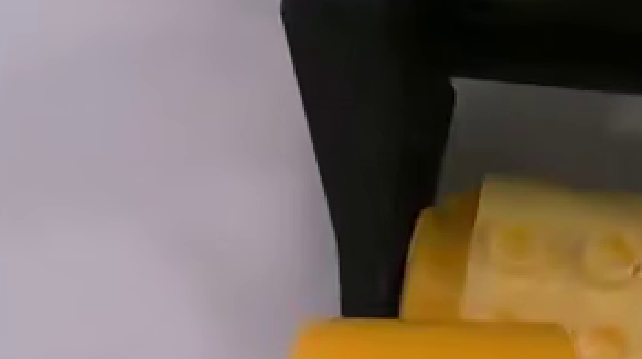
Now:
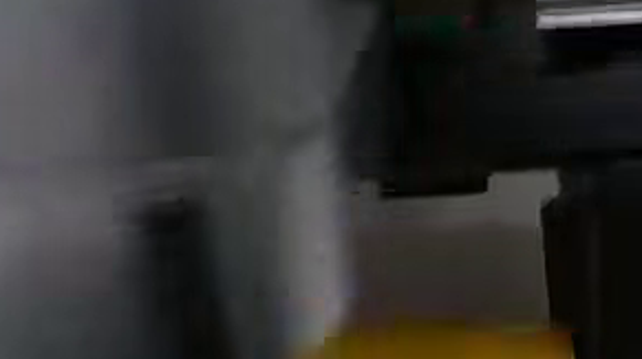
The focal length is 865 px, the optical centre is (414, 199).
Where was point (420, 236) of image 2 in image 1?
[601, 151]
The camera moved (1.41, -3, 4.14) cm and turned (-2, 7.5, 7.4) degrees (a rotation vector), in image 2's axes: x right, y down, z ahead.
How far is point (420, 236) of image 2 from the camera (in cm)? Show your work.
Same point in image 1: (601, 151)
Lens distortion: small
Corrected for the turn = (601, 151) rotated by (2, -7.5, -7.4) degrees = (476, 106)
Parallax in y = 106 - 236 = -130 px
Pixels from centre = 106 - 199 = -93 px
Depth = (focal length * move down - pixels from centre * move ahead) / parallax = (865 * (-3) - (-93) * 4.14) / (-130) = (-2595 - (-385.02)) / (-130) = -2209.98 / (-130) = 17.0 cm
